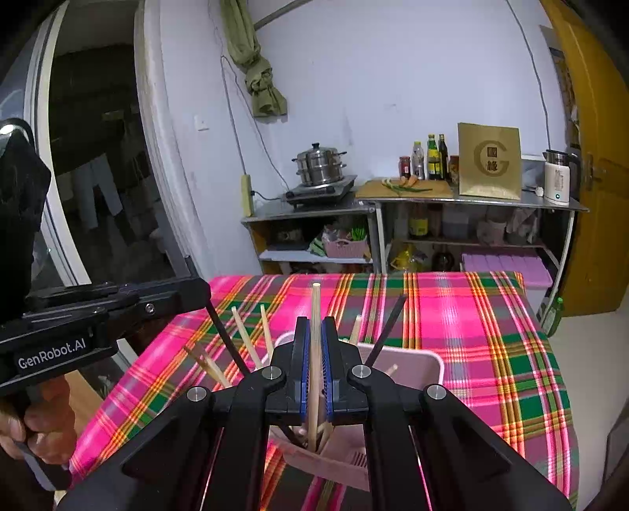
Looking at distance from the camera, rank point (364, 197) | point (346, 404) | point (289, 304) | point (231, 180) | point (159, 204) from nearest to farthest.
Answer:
point (346, 404) < point (289, 304) < point (364, 197) < point (231, 180) < point (159, 204)

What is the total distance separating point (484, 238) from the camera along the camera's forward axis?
1.113 metres

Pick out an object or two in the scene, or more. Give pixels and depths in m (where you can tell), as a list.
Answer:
- pale wooden chopstick (314, 314)
- pink plastic utensil basket (426, 363): 0.169 m

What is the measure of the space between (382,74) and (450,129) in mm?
503

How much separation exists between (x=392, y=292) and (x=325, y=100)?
4.342 ft

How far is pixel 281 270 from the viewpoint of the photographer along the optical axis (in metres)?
1.630

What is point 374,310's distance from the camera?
43.3 centimetres

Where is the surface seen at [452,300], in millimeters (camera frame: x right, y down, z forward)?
(263, 68, 398)

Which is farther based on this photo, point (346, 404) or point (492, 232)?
point (492, 232)

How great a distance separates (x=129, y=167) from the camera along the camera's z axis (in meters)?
2.035

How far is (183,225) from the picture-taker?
42.06 inches

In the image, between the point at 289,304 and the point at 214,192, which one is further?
the point at 214,192

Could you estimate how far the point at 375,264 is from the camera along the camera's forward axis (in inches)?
45.97

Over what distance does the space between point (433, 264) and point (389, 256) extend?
331 millimetres

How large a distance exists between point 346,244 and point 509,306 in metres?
0.879

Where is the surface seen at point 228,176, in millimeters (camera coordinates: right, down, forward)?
(-452, -467, 1187)

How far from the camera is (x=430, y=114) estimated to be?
105.5cm

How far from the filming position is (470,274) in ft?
1.472
